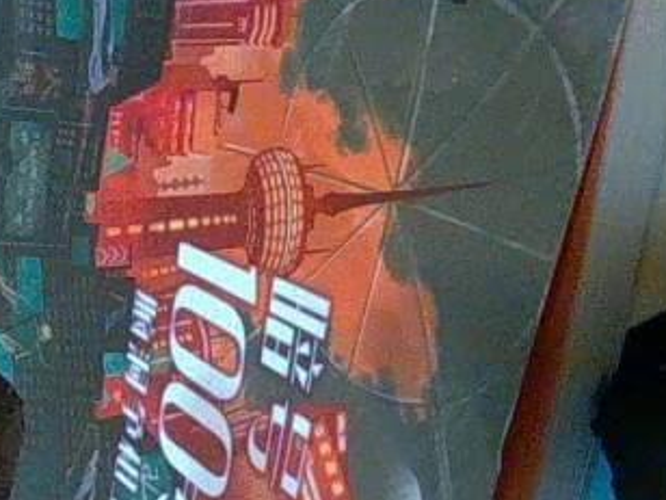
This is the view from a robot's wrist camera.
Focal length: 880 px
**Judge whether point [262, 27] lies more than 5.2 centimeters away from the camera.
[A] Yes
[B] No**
A

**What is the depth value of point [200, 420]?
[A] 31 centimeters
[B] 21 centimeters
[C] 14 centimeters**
C

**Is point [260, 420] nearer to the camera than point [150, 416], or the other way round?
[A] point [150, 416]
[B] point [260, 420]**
B

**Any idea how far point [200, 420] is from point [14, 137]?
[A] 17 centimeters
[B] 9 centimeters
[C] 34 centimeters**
B

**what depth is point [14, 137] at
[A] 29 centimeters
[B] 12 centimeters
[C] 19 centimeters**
C

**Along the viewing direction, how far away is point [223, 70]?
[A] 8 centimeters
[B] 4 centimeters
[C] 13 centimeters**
C

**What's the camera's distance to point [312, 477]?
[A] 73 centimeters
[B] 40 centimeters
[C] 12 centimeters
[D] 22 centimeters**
C

